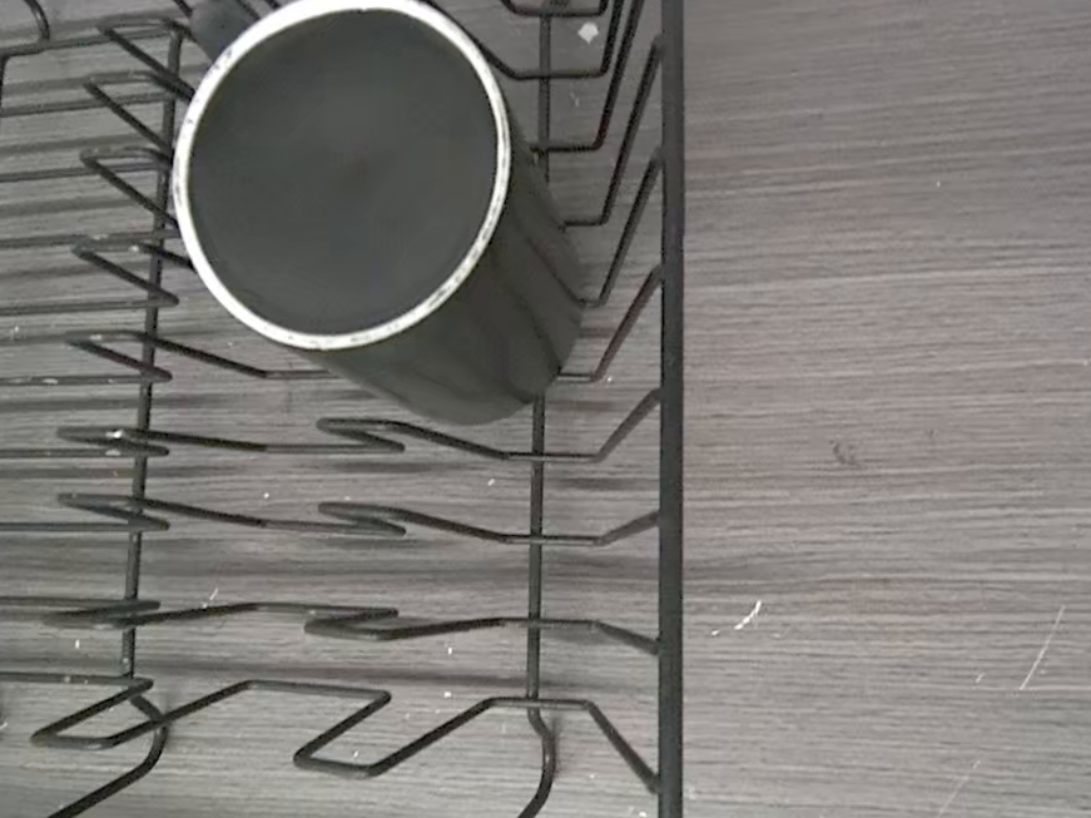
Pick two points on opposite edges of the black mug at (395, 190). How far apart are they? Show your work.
True size ≈ 7.7 cm
Endpoints: (201, 278), (517, 135)
Size in the image = √((517 - 201)² + (278 - 135)²) = 347 px
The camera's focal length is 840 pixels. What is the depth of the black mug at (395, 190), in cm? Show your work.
Depth = focal length · true size / size in the image = 840 · 7.7 / 347 = 18.6 cm
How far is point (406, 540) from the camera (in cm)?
30.9
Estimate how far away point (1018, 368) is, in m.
0.285
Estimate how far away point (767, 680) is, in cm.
28.5
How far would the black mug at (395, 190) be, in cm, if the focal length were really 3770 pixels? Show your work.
Depth = focal length · true size / size in the image = 3770 · 7.7 / 347 = 83.7 cm
